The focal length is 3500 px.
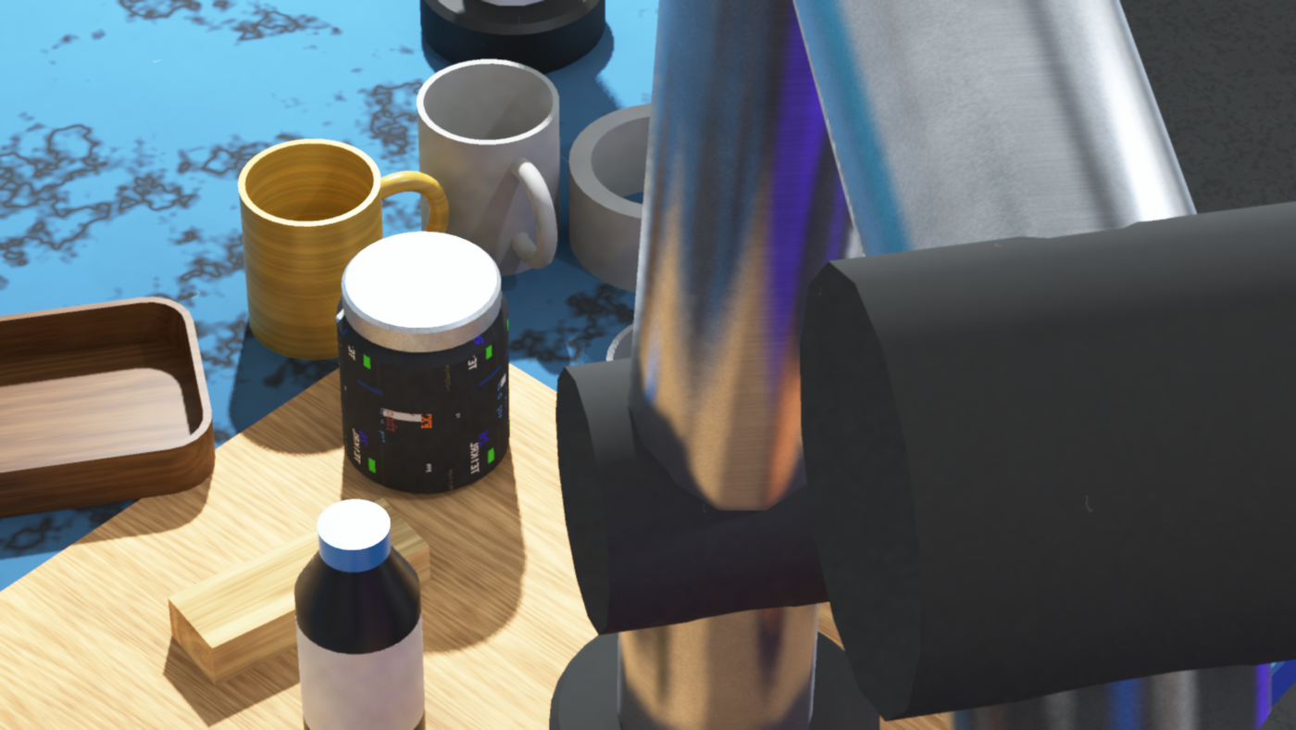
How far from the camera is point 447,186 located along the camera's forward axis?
173.9cm

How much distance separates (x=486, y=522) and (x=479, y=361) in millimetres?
82

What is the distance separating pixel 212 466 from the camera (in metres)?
1.65

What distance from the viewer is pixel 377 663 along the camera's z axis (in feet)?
4.82

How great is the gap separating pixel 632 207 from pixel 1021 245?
0.93 m

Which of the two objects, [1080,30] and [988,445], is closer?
[988,445]

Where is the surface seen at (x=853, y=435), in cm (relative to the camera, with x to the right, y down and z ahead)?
(4.8, 1.6, 81.0)

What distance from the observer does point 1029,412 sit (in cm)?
76.9

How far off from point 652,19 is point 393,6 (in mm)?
144

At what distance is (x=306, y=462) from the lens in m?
1.66

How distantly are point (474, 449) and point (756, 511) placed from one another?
0.990 feet

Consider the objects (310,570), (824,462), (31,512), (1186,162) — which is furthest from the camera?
(1186,162)

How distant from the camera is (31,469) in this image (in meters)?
1.61

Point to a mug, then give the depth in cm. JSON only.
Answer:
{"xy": [313, 236], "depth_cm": 166.8}

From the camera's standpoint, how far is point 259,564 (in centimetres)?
157.2

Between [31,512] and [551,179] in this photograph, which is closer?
[31,512]

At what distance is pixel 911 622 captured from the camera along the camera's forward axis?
2.555ft

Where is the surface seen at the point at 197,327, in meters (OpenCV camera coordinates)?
(-0.223, -0.019, 1.736)
